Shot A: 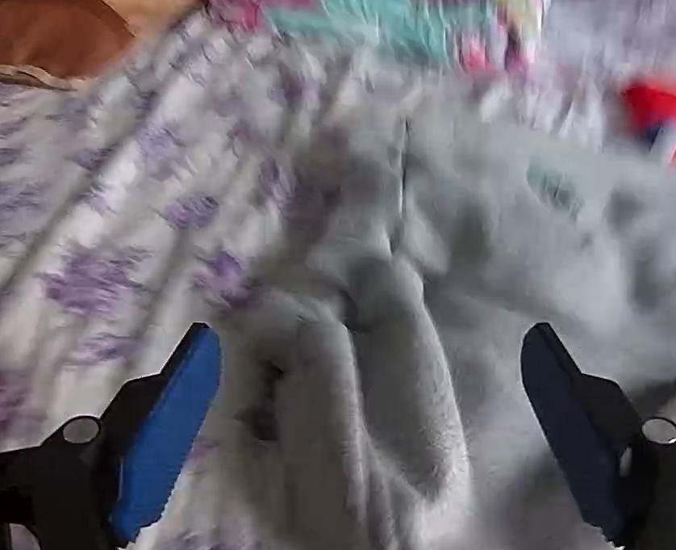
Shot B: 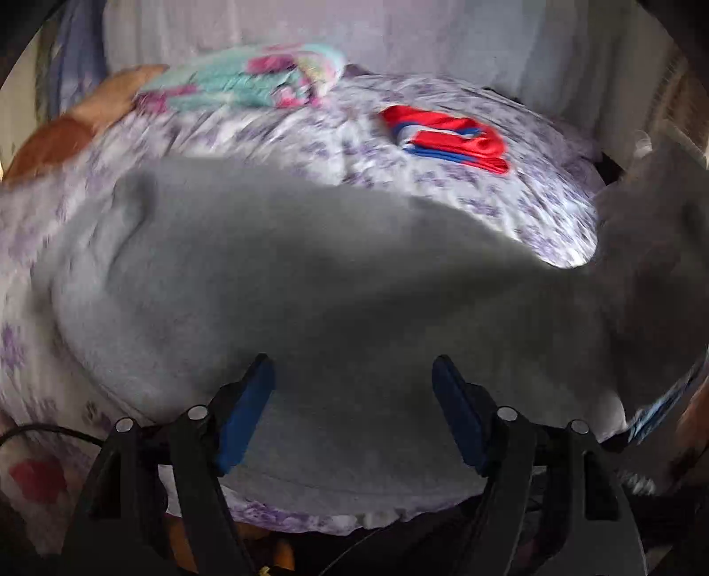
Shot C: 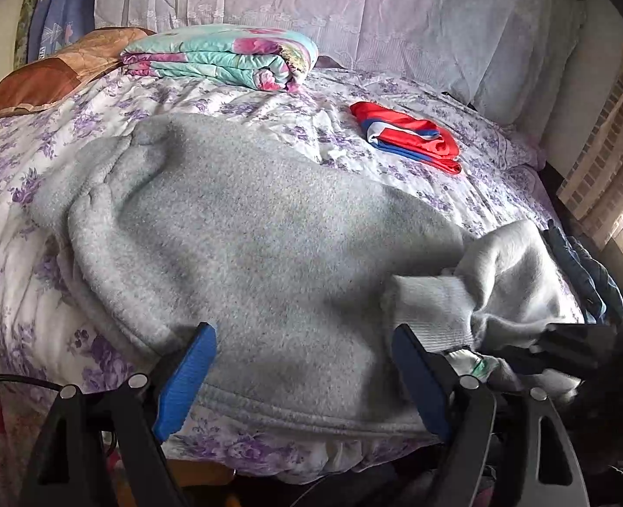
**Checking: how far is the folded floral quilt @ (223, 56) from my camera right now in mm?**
approx. 418 millimetres

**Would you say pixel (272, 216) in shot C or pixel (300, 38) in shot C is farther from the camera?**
pixel (300, 38) in shot C

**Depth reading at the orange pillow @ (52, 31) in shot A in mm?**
approx. 491 millimetres

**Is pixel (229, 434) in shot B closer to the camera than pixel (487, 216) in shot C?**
yes

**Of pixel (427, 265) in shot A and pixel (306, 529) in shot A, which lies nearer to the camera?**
pixel (306, 529) in shot A

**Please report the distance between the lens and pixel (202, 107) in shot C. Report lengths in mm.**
approx. 304 millimetres

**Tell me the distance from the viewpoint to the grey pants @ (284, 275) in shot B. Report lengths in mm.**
approx. 136 millimetres

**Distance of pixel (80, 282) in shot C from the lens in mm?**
approx. 96 millimetres

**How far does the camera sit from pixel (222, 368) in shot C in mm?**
approx. 106 millimetres

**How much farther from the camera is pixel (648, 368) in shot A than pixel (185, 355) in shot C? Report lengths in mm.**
154 millimetres

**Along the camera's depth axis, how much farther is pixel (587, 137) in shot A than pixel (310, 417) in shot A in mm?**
approx. 225 millimetres

